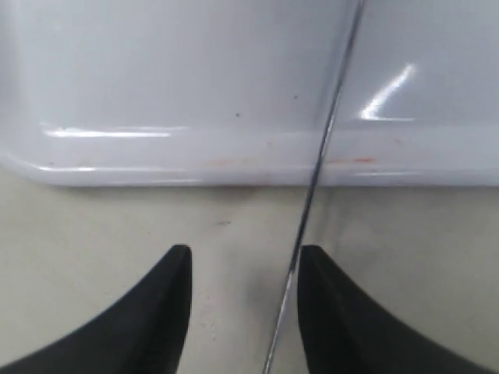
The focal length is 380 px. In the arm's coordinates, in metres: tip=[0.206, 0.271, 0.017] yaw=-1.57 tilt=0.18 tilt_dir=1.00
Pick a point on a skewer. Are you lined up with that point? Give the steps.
Skewer: at (311, 187)
Where the gripper would land: (256, 238)
Offset right in the image ≈ 0.019 m
Offset up in the image ≈ 0.021 m
Image right, in the arm's axes = (cos(yaw), sin(yaw)) = (cos(-1.57), sin(-1.57)) = (0.001, -1.000)
Image up, in the arm's axes = (-sin(yaw), cos(yaw)) = (1.000, 0.001)
Move = offset right × image right + offset up × image up = 0.019 × (0.001, -1.000) + 0.021 × (1.000, 0.001) = (0.021, -0.019) m
New position = tip + move = (0.206, 0.271) + (0.021, -0.019) = (0.227, 0.252) m
Length of the move = √(0.021² + (-0.019)²) = 0.028 m
Lined up (within 0.02 m)? 0.028 ≥ 0.02, so no
